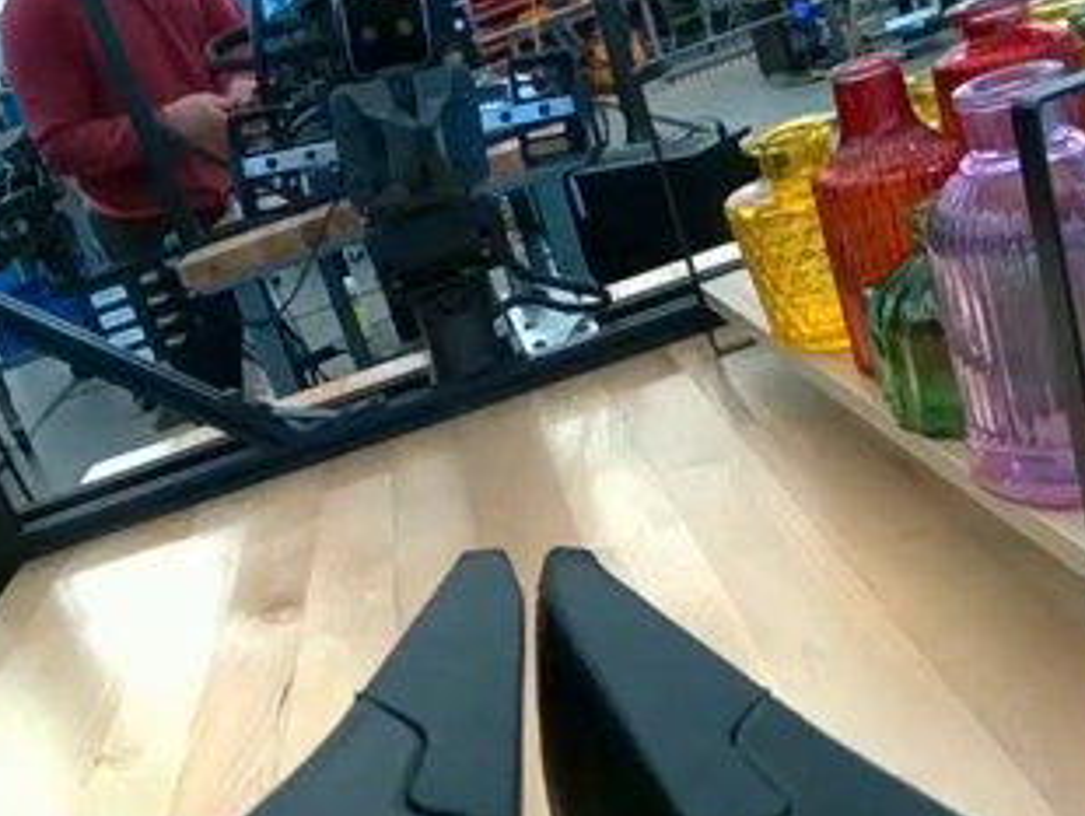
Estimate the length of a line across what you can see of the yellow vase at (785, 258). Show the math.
True size: about 10.1 cm
Opposite edges: (775, 127), (792, 347)
Apparent size = sqrt((792 - 775)^2 + (347 - 127)^2) = 221 px
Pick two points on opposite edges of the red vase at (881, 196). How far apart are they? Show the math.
True size: about 11.9 cm
Opposite edges: (856, 360), (902, 66)
Apparent size = sqrt((902 - 856)^2 + (360 - 66)^2) = 298 px
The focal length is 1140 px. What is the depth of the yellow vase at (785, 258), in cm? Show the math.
Distance = focal length * true size / apparent size = 1140 * 10.1 / 221 = 52.1 cm
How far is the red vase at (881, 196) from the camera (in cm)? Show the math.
Distance = focal length * true size / apparent size = 1140 * 11.9 / 298 = 45.5 cm
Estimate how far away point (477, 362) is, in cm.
74.9
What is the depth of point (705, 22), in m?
3.873
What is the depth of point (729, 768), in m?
0.065
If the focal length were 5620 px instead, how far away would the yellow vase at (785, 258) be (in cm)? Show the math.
Distance = focal length * true size / apparent size = 5620 * 10.1 / 221 = 256.8 cm
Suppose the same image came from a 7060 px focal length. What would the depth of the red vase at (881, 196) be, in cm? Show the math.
Distance = focal length * true size / apparent size = 7060 * 11.9 / 298 = 281.9 cm
